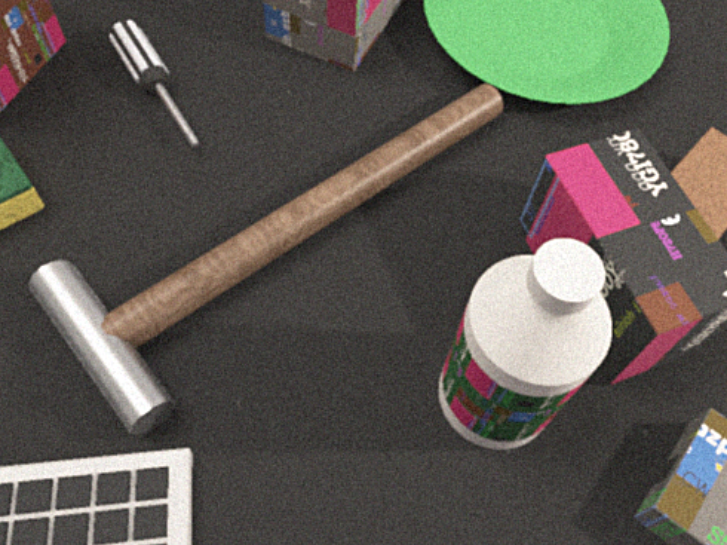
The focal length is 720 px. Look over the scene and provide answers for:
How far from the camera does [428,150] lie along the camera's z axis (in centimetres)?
48.5

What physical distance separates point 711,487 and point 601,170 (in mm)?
185

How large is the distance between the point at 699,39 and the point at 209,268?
1.454 ft

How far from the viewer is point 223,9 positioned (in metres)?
0.57

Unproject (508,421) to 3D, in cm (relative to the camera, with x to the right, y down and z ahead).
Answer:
(7.4, 7.6, 36.2)

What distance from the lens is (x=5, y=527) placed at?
14.15 inches

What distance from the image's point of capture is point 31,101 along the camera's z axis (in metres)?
0.51

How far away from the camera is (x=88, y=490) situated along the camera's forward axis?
37.0 centimetres

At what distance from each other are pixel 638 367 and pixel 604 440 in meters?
0.05

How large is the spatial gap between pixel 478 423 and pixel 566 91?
27.4 centimetres

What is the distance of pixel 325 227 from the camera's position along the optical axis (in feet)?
1.55

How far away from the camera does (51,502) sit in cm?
36.9

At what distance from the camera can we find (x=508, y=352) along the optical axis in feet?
1.03

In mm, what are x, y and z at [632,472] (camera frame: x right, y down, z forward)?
(154, 114, 402)
